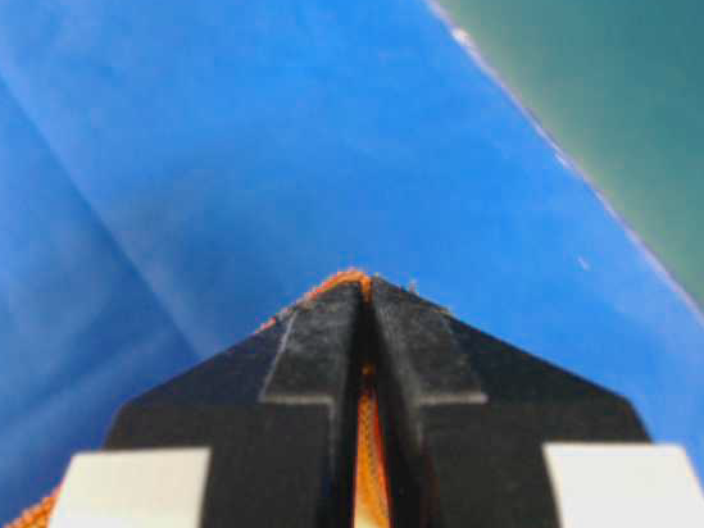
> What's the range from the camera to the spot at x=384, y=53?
0.363 m
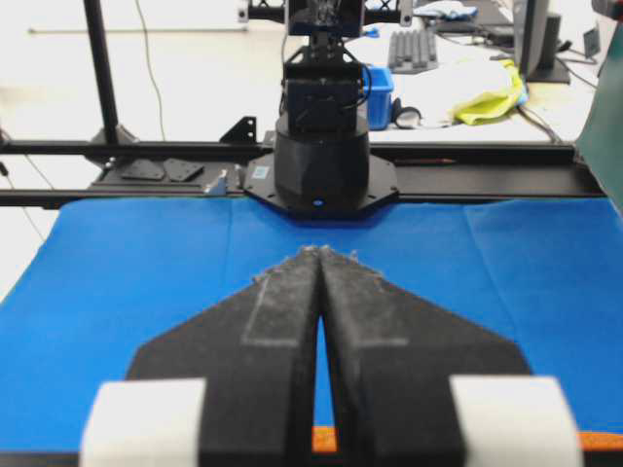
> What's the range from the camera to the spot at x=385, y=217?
0.673 m
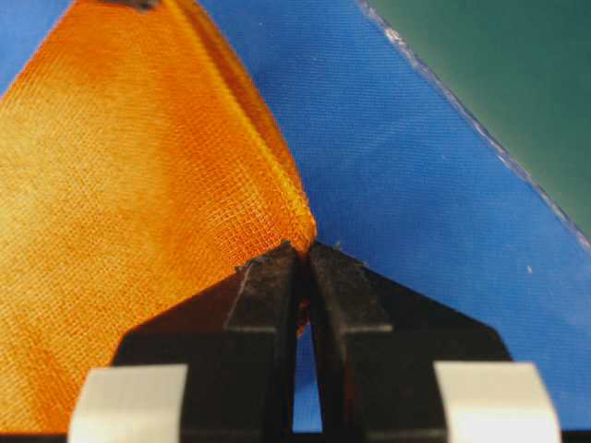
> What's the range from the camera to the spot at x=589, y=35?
0.182 m
